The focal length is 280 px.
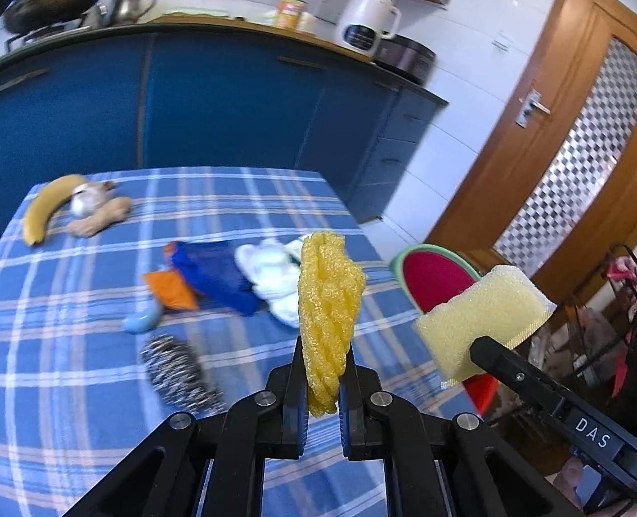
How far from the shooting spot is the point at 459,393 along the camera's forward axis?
252 millimetres

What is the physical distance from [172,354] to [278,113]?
2.162 feet

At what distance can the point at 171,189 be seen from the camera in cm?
35.2

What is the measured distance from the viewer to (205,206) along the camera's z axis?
349mm

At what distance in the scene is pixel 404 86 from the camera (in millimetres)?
871

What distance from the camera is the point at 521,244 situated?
1009mm

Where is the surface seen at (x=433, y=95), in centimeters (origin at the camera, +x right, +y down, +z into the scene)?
(49.5, -72.5, 98.6)

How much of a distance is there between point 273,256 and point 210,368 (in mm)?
112

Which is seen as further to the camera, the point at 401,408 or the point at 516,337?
the point at 516,337

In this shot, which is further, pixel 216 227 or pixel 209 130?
pixel 209 130

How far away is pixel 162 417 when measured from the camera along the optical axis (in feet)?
0.520

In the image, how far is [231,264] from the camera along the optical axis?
237 millimetres

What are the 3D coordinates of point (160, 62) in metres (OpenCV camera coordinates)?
(-0.299, -0.376, 0.362)

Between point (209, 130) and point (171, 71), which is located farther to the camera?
point (209, 130)

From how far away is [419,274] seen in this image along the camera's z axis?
508 mm

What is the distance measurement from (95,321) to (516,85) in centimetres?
149.0

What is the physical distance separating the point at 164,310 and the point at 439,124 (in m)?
1.397

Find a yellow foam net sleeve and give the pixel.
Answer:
(327, 306)
